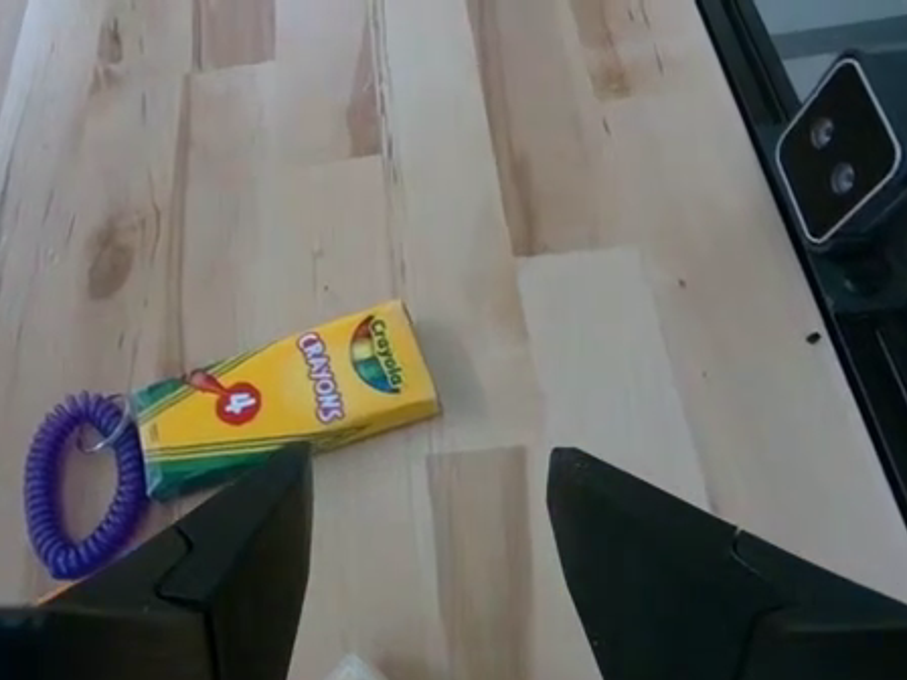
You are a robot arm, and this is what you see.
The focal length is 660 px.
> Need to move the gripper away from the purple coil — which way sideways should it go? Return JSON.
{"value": "right"}
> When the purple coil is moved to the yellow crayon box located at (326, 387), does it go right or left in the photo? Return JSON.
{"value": "right"}
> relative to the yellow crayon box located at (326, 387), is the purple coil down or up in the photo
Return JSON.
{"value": "down"}
